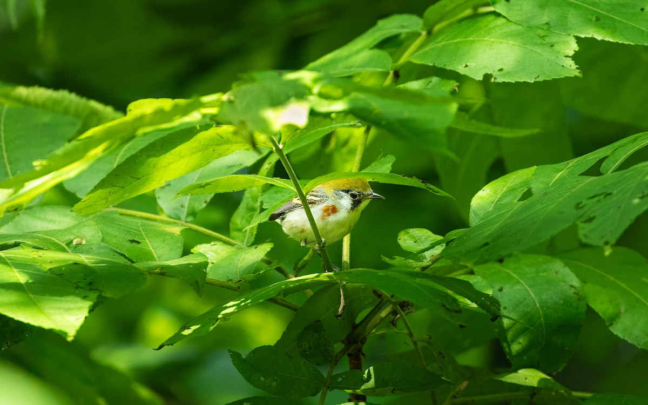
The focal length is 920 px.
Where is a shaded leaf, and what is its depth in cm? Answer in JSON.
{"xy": [499, 51], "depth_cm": 64.2}
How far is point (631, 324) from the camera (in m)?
0.61
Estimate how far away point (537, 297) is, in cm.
59.9
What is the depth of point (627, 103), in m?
0.80
